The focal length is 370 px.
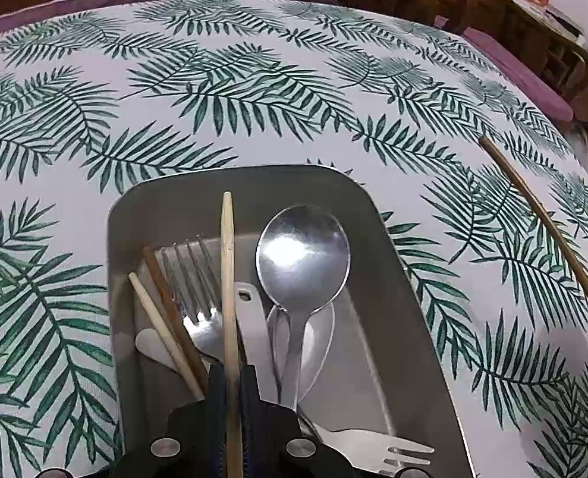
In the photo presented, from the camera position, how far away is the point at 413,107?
14.21 inches

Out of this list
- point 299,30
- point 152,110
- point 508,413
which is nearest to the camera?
point 508,413

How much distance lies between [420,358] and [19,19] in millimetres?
1152

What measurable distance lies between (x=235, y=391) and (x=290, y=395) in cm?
3.7

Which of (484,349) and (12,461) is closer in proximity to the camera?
(12,461)

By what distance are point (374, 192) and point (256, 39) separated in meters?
0.26

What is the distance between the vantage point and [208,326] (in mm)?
170

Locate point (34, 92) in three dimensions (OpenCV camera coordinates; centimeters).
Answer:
(-24.6, -15.7, 27.5)

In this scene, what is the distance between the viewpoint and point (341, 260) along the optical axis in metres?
0.17

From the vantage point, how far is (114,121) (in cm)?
25.9

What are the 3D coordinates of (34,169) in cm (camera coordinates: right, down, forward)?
(-18.6, -5.8, 21.6)

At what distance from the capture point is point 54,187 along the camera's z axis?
21.0 centimetres

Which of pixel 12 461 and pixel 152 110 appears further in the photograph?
pixel 152 110

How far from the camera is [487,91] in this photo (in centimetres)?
46.9

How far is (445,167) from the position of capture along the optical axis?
307 mm

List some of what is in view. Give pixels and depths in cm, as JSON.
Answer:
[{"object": "pale fork", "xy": [383, 453], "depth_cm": 14.7}, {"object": "grey tray", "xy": [384, 317], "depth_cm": 17.4}, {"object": "pale chopstick", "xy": [228, 262], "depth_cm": 14.7}, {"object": "big metal spoon", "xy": [302, 262], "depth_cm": 16.6}, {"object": "metal fork", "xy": [196, 285], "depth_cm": 18.3}]

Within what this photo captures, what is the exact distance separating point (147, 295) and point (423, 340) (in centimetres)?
13.0

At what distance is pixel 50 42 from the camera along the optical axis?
0.34 metres
